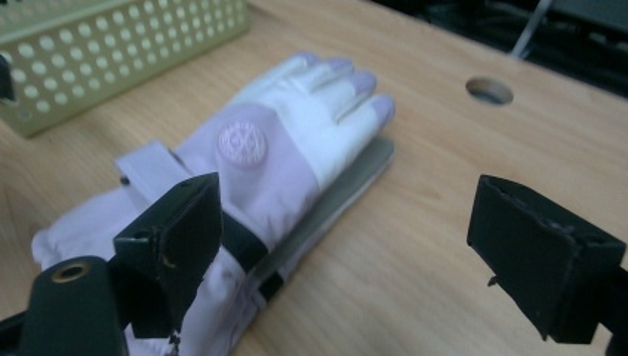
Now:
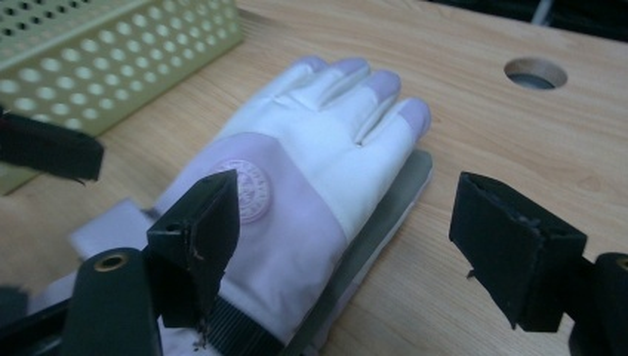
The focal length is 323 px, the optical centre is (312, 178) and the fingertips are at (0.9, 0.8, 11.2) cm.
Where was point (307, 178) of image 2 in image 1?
[294, 142]
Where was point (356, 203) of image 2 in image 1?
[328, 164]
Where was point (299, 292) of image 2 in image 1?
[281, 216]
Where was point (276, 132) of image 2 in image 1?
[274, 106]
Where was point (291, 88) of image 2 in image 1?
[288, 74]
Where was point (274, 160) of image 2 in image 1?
[271, 126]
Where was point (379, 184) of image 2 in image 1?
[348, 153]
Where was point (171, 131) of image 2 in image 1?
[179, 101]
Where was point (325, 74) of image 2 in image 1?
[316, 68]
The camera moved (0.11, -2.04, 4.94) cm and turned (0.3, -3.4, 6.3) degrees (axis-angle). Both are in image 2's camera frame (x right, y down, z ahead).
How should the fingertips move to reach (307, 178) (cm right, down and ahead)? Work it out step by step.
In image 1: (294, 142)
Lens distortion: small
Corrected for the turn = (294, 142) rotated by (-0.3, 3.4, -6.3) degrees = (309, 145)
Parallax in y = 145 - 178 = -33 px
Pixels from centre = 145 - 178 = -33 px
Depth = (focal length * move down - pixels from centre * move ahead) / parallax = (323 * (-2.04) - (-33) * 4.94) / (-33) = (-658.92 - (-163.02)) / (-33) = -495.9 / (-33) = 15.0 cm
Right of the camera = (x - centre x) * depth / focal length = (307 - 312) * 15.0 / 323 = -0.2 cm
Down from the camera = (y - centre y) * depth / focal length = (178 - 178) * 15.0 / 323 = 0.0 cm
From the fingertips = (right, down, depth) - fingertips = (-0.2, 0.0, 15.0) - (0.9, 0.8, 11.2) = (-1.1, -0.8, 3.8) cm
Would closing now pinch that exact spot? no
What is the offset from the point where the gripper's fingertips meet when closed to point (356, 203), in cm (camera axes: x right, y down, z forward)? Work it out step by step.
In image 1: (328, 164)
Lens distortion: small
Corrected for the turn = (328, 164) rotated by (-0.3, 3.4, -6.3) degrees = (346, 163)
Parallax in y = 163 - 203 = -40 px
Pixels from centre = 163 - 178 = -15 px
Depth = (focal length * move down - pixels from centre * move ahead) / parallax = (323 * (-2.04) - (-15) * 4.94) / (-40) = (-658.92 - (-74.1)) / (-40) = -584.82 / (-40) = 14.6 cm
Right of the camera = (x - centre x) * depth / focal length = (356 - 312) * 14.6 / 323 = 2.0 cm
Down from the camera = (y - centre y) * depth / focal length = (203 - 178) * 14.6 / 323 = 1.1 cm
From the fingertips = (right, down, depth) - fingertips = (2.0, 1.1, 14.6) - (0.9, 0.8, 11.2) = (1.1, 0.3, 3.4) cm
Would closing now pinch that exact spot? no
